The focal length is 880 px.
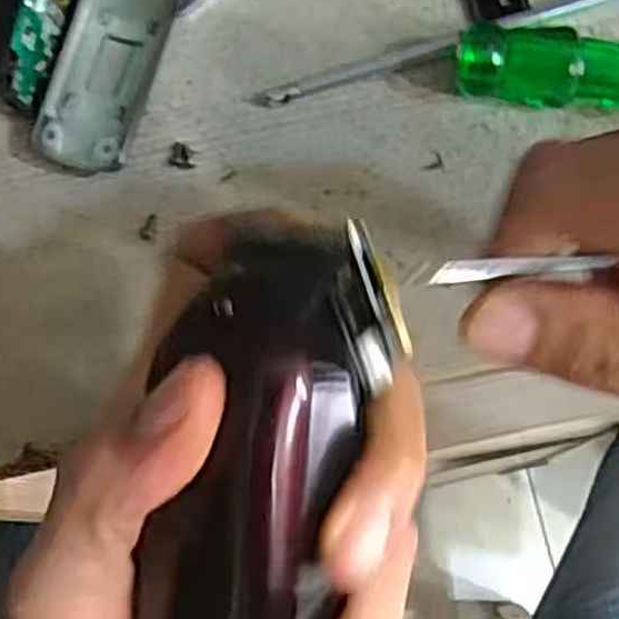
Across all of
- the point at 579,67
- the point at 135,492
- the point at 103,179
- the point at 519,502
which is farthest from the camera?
the point at 519,502

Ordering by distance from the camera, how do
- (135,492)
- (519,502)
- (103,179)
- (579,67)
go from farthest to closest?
(519,502) → (103,179) → (579,67) → (135,492)

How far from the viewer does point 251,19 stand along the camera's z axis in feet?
1.072

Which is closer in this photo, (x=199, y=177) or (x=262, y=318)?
(x=262, y=318)

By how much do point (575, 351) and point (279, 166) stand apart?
0.157 meters

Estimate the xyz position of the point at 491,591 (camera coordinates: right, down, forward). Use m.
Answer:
(0.236, 0.366, 1.125)

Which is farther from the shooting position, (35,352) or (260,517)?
(35,352)

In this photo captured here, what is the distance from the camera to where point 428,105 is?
313 mm

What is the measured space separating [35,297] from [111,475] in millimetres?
153

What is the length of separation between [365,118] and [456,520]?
3.049ft

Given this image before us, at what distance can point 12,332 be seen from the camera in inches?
12.13

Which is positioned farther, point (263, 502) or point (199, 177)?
point (199, 177)

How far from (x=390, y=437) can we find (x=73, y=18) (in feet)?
0.684

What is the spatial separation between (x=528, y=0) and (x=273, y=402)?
0.681ft

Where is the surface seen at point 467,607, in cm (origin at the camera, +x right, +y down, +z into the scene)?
(20.6, 38.9, 113.3)

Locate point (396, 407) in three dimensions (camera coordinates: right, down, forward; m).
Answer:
(0.020, 0.022, 0.198)

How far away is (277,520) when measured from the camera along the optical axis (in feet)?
0.607

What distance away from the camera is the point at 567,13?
1.034 feet

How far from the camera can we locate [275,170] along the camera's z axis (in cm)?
31.1

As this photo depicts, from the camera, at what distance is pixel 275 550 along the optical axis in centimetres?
18.5

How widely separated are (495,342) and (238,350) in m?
0.055

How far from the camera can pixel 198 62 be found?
322 mm

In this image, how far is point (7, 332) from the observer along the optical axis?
1.011 ft
